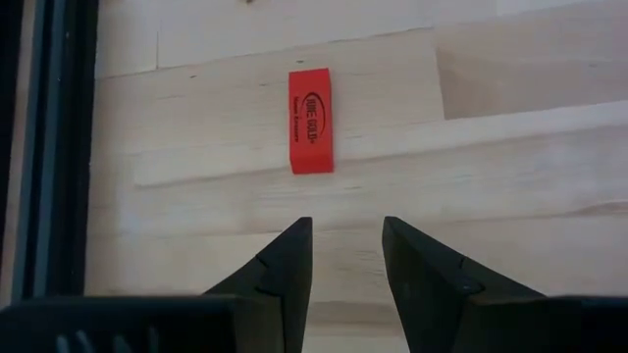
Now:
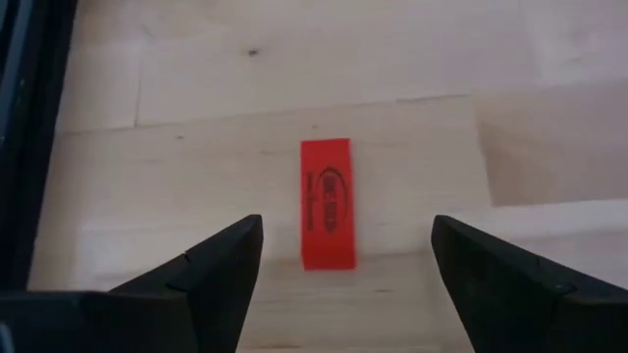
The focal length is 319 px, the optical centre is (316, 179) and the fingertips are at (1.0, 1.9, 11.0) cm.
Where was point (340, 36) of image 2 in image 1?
out of view
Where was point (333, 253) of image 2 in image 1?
[315, 160]
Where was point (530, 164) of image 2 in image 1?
[476, 83]
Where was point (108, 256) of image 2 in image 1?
[146, 171]
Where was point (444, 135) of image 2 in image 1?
[407, 63]
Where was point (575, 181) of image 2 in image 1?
[512, 96]
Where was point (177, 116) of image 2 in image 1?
[189, 59]
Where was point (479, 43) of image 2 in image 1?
out of view
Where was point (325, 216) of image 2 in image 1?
[308, 130]
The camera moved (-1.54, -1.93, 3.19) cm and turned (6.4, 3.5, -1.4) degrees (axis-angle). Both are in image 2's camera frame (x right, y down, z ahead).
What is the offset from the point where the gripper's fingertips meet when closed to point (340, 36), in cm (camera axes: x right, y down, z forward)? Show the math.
Match in image 1: out of view, so can't triangulate
Estimated depth ≈ 13.7 cm
Right of the camera = (x − centre x) × depth / focal length = (340 − 316) × 13.7 / 319 = 1.0 cm
Down from the camera = (y − centre y) × depth / focal length = (36 − 179) × 13.7 / 319 = -6.1 cm
From the fingertips = (right, down, depth) − fingertips = (1.0, -6.1, 13.7) − (1.0, 1.9, 11.0) = (0.0, -8.0, 2.7) cm
Between the fingers? no
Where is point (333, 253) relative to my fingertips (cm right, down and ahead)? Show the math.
Match in image 1: (315, 160)
Lens distortion: small
Without the rotation = (315, 160) rotated by (-6.4, -3.5, 1.4) degrees = (296, 195)
Shift in y = 195 − 253 = -58 px
Pixels from centre = 195 − 179 = 16 px
Depth = (focal length × move down − pixels from centre × move ahead) / shift = (319 × (-1.93) − 16 × 3.19) / (-58) = (-615.67 − 51.04) / (-58) = -666.71 / (-58) = 11.5 cm
Right of the camera = (x − centre x) × depth / focal length = (333 − 316) × 11.5 / 319 = 0.6 cm
Down from the camera = (y − centre y) × depth / focal length = (253 − 179) × 11.5 / 319 = 2.7 cm
From the fingertips = (right, down, depth) − fingertips = (0.6, 2.7, 11.5) − (1.0, 1.9, 11.0) = (-0.4, 0.8, 0.5) cm
Between the fingers? yes
